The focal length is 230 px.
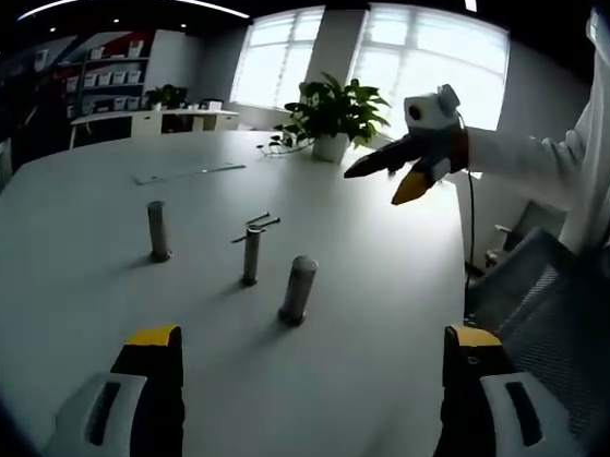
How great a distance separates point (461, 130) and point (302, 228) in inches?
11.31

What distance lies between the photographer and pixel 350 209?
1.560 ft

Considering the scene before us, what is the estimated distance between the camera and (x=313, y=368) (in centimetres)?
16.1

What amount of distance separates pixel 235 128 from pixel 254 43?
1.810 m

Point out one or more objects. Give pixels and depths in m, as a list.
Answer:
- pins (250,256): 0.214 m

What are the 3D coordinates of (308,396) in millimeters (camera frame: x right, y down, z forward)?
(2, 123, 137)

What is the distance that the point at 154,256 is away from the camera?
22.2cm

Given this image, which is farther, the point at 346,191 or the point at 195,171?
the point at 346,191

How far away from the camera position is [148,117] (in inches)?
78.55

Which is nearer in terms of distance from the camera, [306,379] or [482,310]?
[306,379]

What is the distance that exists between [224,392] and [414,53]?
291.8 cm

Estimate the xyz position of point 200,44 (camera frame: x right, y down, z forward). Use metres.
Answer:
(-2.432, -4.244, 3.650)

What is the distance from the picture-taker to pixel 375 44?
1995 millimetres

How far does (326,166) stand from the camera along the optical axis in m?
0.803

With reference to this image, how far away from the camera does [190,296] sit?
0.193 metres

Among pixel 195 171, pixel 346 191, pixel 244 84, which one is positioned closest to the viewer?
pixel 195 171

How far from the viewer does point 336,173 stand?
0.735 m

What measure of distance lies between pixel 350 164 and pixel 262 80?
3214 mm
